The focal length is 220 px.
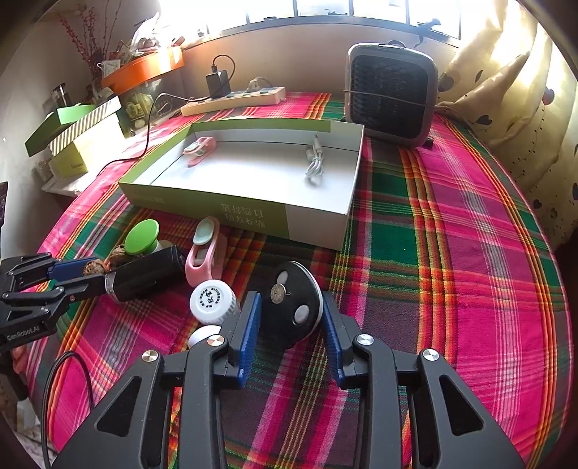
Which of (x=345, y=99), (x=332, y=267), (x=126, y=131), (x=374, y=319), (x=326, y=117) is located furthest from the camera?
(x=126, y=131)

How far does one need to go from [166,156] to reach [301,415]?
0.309m

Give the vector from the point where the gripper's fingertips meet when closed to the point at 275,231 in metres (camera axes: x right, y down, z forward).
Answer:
(-0.010, -0.044, 0.029)

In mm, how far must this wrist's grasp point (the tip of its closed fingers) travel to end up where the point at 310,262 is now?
34

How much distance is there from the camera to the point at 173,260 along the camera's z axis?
129 millimetres

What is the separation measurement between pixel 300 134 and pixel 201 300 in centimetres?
21.1

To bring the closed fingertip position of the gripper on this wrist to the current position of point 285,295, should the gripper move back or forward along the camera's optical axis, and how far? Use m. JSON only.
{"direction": "back", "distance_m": 0.018}

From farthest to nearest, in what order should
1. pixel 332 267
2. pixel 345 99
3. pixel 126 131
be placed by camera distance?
pixel 126 131 > pixel 345 99 > pixel 332 267

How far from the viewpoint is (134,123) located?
1.623 ft

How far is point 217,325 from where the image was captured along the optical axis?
0.111m

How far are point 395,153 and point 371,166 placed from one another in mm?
52

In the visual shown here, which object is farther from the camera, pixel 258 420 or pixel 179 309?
pixel 179 309

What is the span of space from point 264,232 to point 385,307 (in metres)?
0.099

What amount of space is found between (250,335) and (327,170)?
176 mm

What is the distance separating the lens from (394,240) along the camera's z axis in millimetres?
154

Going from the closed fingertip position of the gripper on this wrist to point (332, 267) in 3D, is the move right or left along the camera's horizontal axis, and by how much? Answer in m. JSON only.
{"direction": "right", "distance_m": 0.028}

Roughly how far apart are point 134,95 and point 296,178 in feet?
2.057

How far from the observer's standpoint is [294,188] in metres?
0.199

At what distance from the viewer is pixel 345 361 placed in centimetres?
6.8

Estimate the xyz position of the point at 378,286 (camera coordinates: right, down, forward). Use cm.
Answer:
(5.8, 2.8, 13.2)

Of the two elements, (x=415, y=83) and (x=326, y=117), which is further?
(x=326, y=117)

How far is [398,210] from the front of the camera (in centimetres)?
17.2

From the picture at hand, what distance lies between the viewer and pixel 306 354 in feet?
0.365

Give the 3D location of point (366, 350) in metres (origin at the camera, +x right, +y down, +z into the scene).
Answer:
(0.028, 0.039, 0.070)

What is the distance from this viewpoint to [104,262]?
169 millimetres

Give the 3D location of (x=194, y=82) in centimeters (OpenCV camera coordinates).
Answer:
(-29.9, -51.2, 53.2)

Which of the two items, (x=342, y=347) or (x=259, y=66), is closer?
(x=342, y=347)
